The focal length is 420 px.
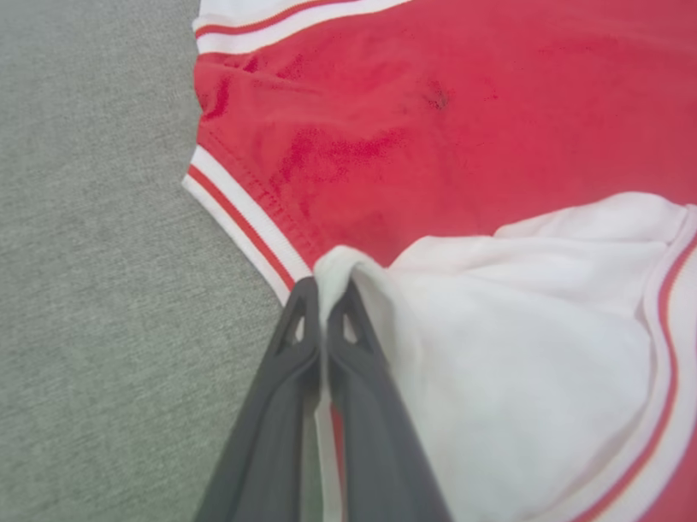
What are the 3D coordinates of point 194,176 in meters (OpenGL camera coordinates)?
(-0.056, 0.031, -0.151)

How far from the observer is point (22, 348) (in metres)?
0.131

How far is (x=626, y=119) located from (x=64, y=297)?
0.233 m

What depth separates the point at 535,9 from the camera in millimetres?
211

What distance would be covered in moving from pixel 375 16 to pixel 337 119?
0.072m

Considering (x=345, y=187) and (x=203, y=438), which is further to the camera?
(x=345, y=187)

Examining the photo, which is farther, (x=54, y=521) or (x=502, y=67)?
(x=502, y=67)

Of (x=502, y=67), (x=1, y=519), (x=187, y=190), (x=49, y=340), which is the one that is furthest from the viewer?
(x=502, y=67)

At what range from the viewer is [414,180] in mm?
155

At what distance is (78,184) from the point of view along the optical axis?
16.0cm

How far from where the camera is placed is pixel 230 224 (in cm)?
14.7

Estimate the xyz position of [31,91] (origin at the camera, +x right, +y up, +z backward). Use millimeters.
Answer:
(-146, 78, -187)

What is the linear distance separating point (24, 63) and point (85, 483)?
199 millimetres

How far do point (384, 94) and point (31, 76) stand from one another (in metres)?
0.168

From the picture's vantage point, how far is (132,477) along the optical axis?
0.382 feet

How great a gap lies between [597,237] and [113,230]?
0.169m

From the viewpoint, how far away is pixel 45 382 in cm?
12.7

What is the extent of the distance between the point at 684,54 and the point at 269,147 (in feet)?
0.673

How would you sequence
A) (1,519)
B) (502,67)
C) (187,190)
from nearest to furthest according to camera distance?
(1,519), (187,190), (502,67)

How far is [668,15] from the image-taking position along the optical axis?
21.3cm

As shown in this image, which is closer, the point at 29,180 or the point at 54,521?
the point at 54,521

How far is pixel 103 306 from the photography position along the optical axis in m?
0.138

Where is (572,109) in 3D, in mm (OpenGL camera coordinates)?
(98, 66, -181)
